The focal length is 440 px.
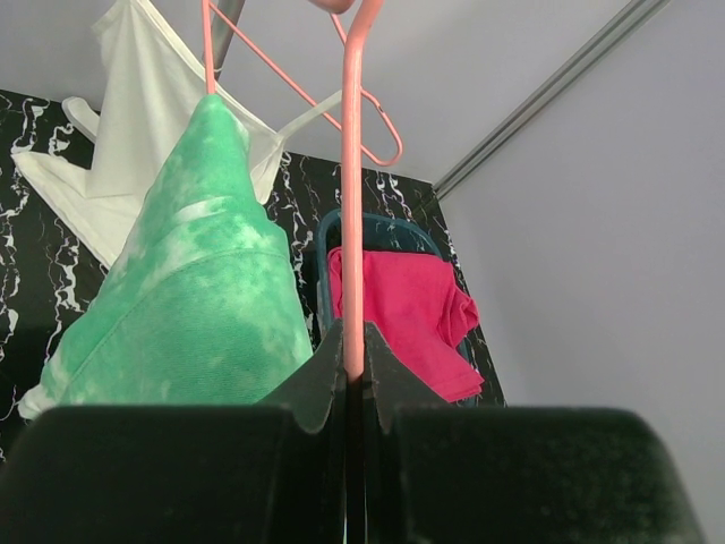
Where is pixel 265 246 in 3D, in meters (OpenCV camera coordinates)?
(-0.041, -0.012, 0.185)

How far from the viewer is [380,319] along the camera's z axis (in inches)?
25.93

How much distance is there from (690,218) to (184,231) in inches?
28.23

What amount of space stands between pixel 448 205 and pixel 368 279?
1.407 feet

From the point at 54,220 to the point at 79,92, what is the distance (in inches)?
8.24

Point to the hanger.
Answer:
(352, 204)

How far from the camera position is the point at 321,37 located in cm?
63.8

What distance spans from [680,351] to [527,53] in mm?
534

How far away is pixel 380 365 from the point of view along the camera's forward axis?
101 mm

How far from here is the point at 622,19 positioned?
2.326ft

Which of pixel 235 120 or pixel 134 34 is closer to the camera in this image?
pixel 235 120

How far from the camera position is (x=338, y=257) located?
25.87 inches

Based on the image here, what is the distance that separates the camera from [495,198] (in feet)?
3.023

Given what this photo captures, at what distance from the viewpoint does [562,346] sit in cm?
78.3

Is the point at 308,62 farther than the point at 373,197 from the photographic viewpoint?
No

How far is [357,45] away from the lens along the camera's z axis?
9.8 centimetres

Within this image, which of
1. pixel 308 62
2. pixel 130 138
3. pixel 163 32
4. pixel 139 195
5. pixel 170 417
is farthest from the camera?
pixel 308 62

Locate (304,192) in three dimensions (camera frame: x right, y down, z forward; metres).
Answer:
(-0.111, -0.155, 0.814)
